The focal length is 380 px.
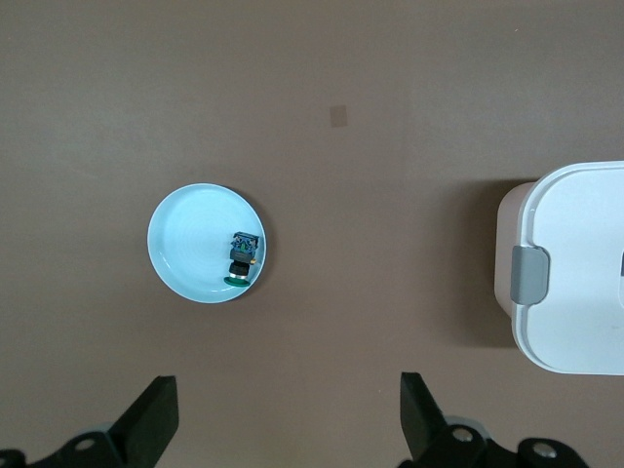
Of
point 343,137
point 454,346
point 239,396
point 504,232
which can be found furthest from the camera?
point 239,396

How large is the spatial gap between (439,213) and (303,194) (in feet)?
0.663

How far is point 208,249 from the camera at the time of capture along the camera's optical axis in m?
0.589

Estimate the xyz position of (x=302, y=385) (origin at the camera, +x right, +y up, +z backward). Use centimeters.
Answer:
(-2.0, -24.1, -61.6)

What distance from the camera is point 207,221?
58.2 cm

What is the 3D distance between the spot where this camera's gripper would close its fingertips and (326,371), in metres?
0.472

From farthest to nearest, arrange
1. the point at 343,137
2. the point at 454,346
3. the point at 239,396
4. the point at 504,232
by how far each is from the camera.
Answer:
the point at 239,396 > the point at 454,346 > the point at 343,137 > the point at 504,232

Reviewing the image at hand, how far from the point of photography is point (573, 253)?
0.404 meters

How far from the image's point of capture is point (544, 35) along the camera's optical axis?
1.667 feet

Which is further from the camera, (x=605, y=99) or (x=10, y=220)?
(x=10, y=220)

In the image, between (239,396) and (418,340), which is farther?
(239,396)

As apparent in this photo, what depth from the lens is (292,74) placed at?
0.542 meters

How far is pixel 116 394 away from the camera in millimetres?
646

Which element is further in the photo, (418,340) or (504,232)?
(418,340)

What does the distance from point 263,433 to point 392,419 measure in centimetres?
21.7

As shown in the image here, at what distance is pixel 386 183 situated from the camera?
555mm

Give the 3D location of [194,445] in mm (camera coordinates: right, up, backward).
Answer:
(-209, -359, -650)

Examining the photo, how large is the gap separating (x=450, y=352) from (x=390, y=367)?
9.7 centimetres

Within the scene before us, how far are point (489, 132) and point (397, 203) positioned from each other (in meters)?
0.163

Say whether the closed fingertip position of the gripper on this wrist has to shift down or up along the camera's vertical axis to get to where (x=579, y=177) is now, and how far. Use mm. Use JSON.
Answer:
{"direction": "up", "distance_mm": 125}

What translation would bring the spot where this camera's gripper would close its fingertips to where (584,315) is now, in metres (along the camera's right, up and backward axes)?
(0.307, -0.023, -0.248)

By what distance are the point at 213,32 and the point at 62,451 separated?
57.1 centimetres

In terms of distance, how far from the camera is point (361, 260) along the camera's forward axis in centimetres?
57.6

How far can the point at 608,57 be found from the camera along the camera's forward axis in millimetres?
506

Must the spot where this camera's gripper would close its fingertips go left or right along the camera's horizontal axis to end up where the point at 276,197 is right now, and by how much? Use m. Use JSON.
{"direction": "left", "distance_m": 0.048}

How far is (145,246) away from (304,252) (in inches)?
10.03

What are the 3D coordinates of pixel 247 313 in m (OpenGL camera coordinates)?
(-0.108, -0.120, -0.604)
